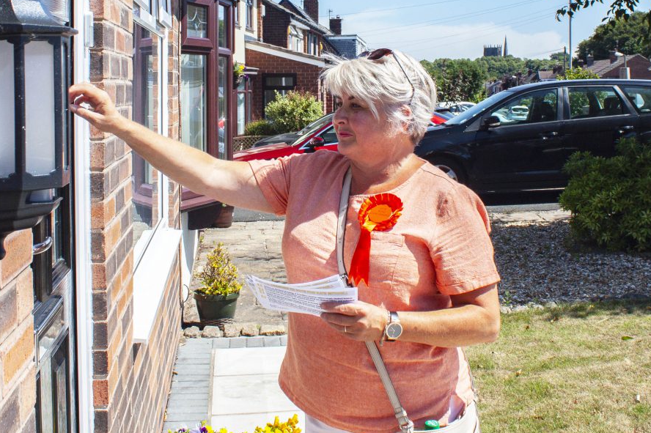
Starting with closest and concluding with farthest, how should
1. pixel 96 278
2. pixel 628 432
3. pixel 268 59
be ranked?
1. pixel 96 278
2. pixel 628 432
3. pixel 268 59

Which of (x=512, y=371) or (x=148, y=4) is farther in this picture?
(x=512, y=371)

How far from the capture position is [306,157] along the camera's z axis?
103 inches

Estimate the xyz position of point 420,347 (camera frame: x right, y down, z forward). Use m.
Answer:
(0.28, 0.39, 2.39)

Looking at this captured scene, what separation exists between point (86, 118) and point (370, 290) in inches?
35.4

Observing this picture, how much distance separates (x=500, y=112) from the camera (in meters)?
11.3

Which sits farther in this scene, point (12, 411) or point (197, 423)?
point (197, 423)

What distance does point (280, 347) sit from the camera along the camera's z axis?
256 inches

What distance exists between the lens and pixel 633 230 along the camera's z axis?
8.71m

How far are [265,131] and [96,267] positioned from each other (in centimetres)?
2570

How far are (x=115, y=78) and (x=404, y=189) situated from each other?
1.06m

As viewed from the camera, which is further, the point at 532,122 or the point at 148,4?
the point at 532,122

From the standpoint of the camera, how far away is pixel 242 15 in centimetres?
3248

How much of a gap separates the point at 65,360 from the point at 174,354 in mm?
3665

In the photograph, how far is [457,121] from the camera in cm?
1141

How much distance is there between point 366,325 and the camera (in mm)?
2120

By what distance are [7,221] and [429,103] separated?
1509 millimetres

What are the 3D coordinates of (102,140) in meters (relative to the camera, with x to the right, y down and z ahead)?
(-0.70, -0.24, 2.53)

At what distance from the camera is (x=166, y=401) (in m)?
5.20

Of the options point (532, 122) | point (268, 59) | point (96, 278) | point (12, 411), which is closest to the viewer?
point (12, 411)

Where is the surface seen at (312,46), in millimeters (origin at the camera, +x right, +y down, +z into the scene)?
(-758, -10042, 47969)

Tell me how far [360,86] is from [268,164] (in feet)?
1.44

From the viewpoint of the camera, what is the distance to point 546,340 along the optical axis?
21.0 feet
